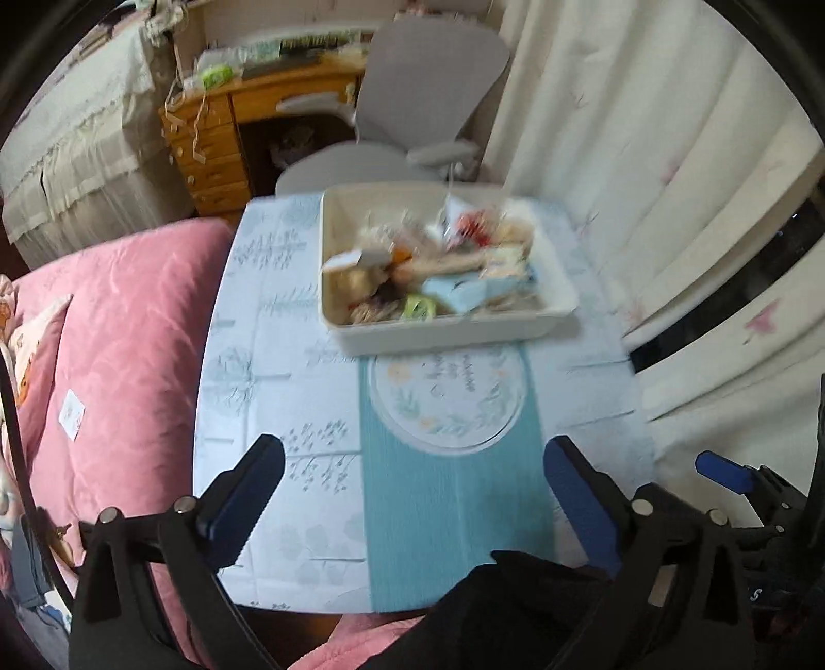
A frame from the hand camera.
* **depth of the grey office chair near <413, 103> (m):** 0.728
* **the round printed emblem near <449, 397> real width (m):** 0.129
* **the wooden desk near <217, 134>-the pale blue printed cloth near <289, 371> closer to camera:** pale blue printed cloth
